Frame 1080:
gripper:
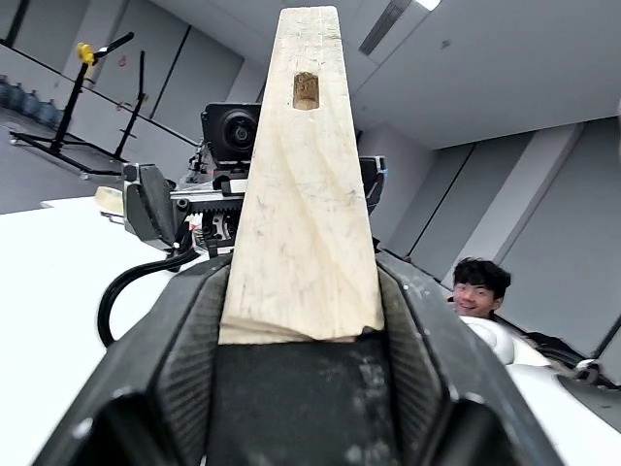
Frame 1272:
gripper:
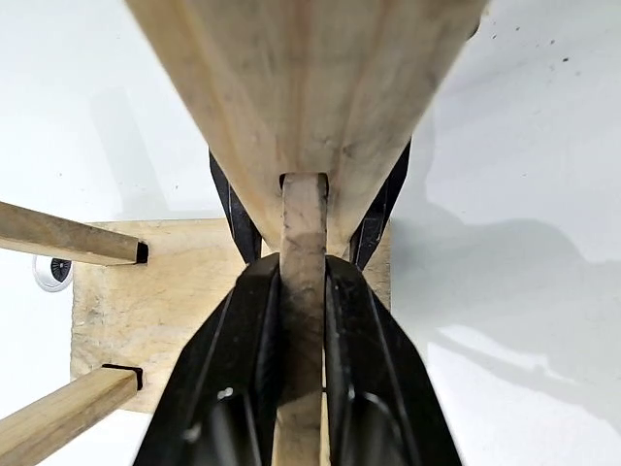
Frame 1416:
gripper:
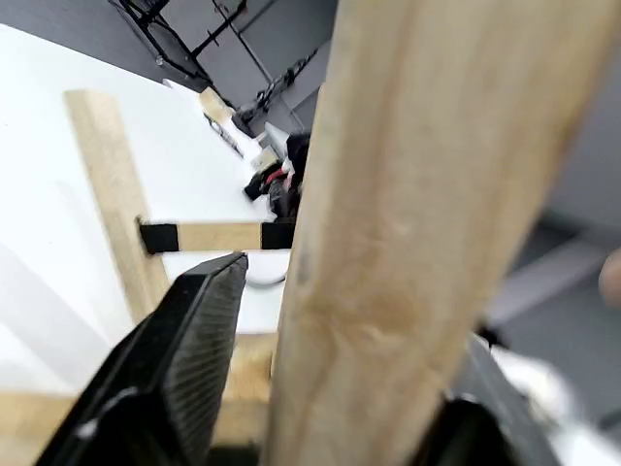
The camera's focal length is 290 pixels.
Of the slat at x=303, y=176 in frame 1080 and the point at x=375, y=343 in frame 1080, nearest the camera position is the point at x=375, y=343 in frame 1080.
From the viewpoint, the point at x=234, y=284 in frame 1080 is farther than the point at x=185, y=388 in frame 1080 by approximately 2 cm.
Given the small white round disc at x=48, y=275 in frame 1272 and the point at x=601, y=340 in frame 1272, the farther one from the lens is the small white round disc at x=48, y=275 in frame 1272.
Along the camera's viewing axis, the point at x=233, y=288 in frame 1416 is 9 cm out.
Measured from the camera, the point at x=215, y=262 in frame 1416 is 9 cm away.
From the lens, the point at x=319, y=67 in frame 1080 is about 12 cm away.
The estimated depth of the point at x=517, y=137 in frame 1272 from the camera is 19 cm.
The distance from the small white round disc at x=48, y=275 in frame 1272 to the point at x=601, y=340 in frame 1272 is 43 cm.
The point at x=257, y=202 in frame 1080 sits 9 cm from the camera.
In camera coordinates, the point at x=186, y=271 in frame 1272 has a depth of 20 cm.
